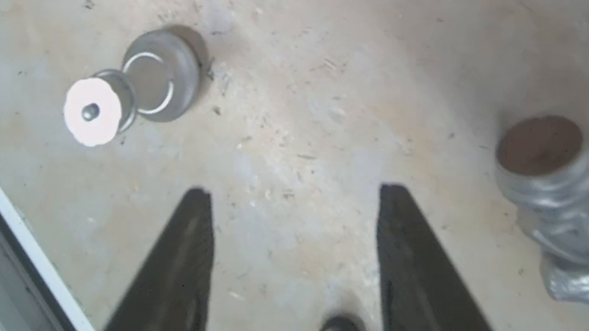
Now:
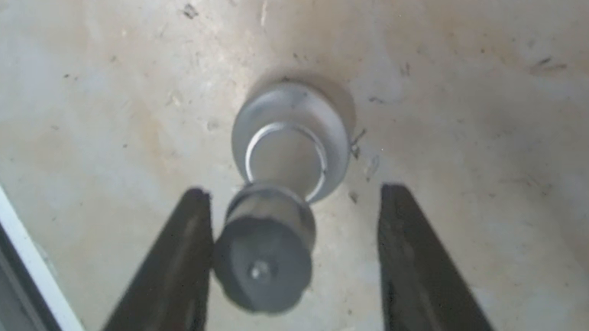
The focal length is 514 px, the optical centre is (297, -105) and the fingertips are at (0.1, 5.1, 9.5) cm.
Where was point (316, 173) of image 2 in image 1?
[167, 85]
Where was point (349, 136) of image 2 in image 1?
[200, 62]
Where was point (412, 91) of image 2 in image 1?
[237, 20]
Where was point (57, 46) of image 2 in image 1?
[12, 52]
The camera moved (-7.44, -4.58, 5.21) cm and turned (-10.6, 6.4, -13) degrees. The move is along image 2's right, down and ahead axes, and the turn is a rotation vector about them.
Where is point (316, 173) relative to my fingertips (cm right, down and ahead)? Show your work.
Match in image 1: (167, 85)
Lens distortion: small
Corrected for the turn = (167, 85) rotated by (10.6, -6.4, 13) degrees = (82, -51)
Shift in x = 82 - 316 = -234 px
Pixels from centre = 82 - 297 = -215 px
Depth = (focal length * move right - pixels from centre * move ahead) / shift = (514 * (-7.44) - (-215) * 5.21) / (-234) = (-3824.16 - (-1120.15)) / (-234) = -2704.01 / (-234) = 11.6 cm
Right of the camera ≈ 0.4 cm
Down from the camera ≈ 5.9 cm
From the fingertips = (right, down, depth) - fingertips = (0.4, 5.9, 11.6) - (0.1, 5.1, 9.5) = (0.3, 0.8, 2.1) cm
Between the fingers? maybe
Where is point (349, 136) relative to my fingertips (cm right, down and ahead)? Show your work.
Match in image 1: (200, 62)
Lens distortion: small
Corrected for the turn = (200, 62) rotated by (10.6, -6.4, 13) degrees = (120, -66)
Shift in x = 120 - 349 = -229 px
Pixels from centre = 120 - 297 = -177 px
Depth = (focal length * move right - pixels from centre * move ahead) / shift = (514 * (-7.44) - (-177) * 5.21) / (-229) = (-3824.16 - (-922.17)) / (-229) = -2901.99 / (-229) = 12.7 cm
Right of the camera ≈ 1.3 cm
Down from the camera ≈ 5.5 cm
From the fingertips = (right, down, depth) - fingertips = (1.3, 5.5, 12.7) - (0.1, 5.1, 9.5) = (1.2, 0.4, 3.2) cm
Between the fingers? no
